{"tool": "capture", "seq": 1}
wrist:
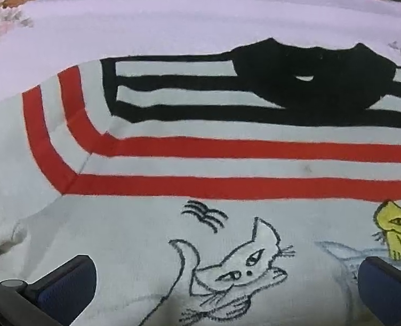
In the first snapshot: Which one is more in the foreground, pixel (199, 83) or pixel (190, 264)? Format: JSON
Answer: {"estimate": "pixel (190, 264)"}
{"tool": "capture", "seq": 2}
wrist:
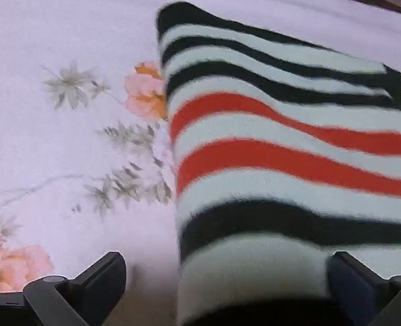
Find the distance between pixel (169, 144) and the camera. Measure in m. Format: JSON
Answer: {"estimate_m": 0.255}
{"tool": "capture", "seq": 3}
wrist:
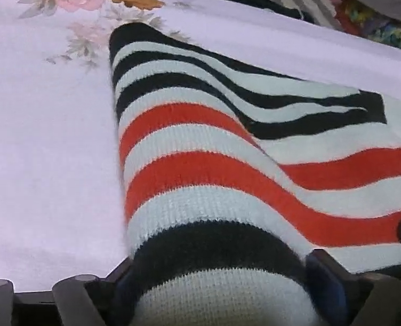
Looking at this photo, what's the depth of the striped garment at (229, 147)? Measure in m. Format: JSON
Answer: {"estimate_m": 0.160}
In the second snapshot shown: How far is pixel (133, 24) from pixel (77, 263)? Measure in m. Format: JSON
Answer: {"estimate_m": 0.216}
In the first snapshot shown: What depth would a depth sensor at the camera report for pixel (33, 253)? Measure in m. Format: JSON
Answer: {"estimate_m": 0.245}
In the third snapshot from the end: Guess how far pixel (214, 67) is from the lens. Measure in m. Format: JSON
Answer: {"estimate_m": 0.367}
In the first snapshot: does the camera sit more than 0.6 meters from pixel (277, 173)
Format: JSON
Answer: {"estimate": false}
